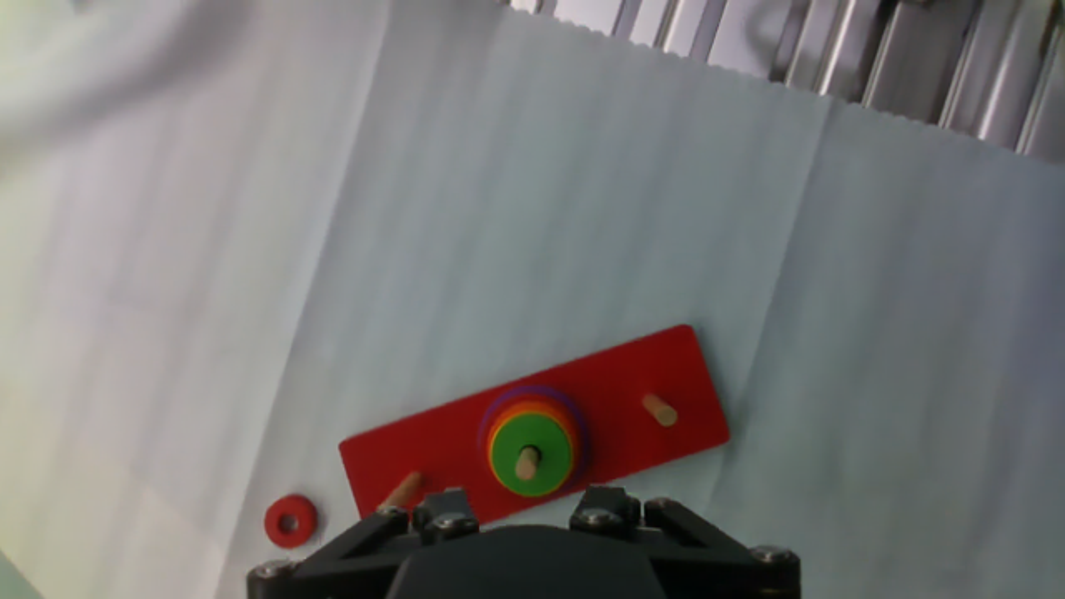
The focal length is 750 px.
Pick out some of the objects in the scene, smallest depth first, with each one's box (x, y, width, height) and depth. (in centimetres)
1. green ring: [491, 413, 81, 85]; 32.4 cm
2. red wooden peg board: [339, 326, 390, 196]; 35.6 cm
3. small red ring: [265, 494, 53, 55]; 36.4 cm
4. white paper sheet: [223, 0, 842, 597]; 36.6 cm

